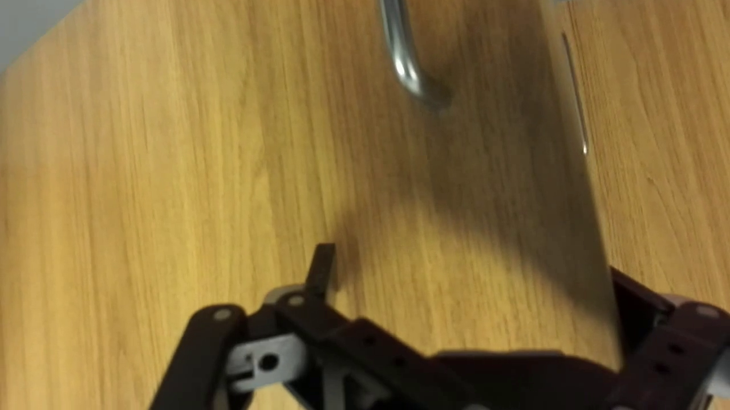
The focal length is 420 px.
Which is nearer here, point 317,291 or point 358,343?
point 358,343

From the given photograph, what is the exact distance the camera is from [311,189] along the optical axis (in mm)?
166

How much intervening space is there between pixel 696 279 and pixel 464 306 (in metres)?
0.295

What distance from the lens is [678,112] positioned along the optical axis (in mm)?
338

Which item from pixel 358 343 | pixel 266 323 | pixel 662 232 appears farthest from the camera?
pixel 662 232

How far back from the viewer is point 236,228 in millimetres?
183

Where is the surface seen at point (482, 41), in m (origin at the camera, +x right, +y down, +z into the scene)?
(0.037, -0.053, 0.134)

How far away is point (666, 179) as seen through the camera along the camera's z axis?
33.3cm

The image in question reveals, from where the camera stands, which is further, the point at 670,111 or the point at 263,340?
the point at 670,111

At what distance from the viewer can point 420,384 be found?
0.077 meters

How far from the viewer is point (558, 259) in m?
0.121

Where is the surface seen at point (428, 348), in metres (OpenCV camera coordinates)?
(0.021, 0.048, 0.139)

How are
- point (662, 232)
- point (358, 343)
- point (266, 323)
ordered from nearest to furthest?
point (358, 343) → point (266, 323) → point (662, 232)

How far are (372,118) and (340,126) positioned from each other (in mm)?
14

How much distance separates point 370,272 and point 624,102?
303mm

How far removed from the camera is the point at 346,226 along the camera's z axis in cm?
15.7

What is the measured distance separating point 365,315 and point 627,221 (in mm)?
277

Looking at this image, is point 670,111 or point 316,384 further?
point 670,111

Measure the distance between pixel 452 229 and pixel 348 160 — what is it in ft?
0.158

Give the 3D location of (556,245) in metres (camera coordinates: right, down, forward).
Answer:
(0.055, 0.011, 0.121)

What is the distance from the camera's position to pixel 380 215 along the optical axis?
15.0cm

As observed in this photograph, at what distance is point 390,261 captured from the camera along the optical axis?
0.484 feet
